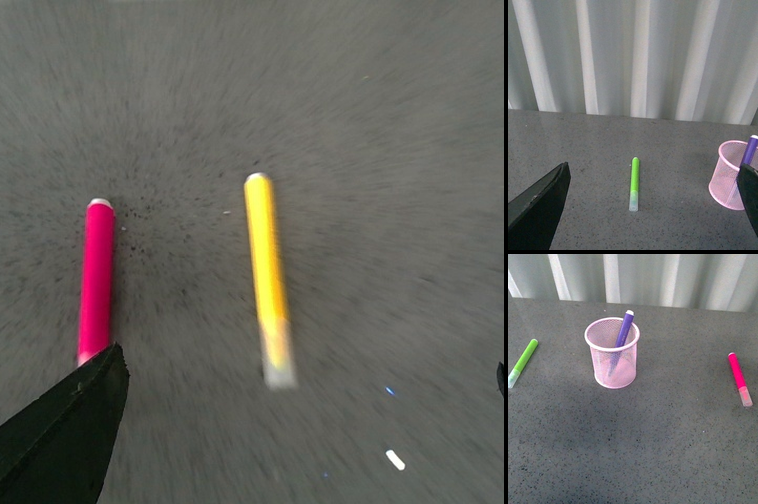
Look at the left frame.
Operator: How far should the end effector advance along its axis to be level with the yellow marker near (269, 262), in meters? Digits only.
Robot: 0.162
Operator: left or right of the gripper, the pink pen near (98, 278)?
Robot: left
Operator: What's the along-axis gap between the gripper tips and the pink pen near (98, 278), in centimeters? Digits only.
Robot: 15.0
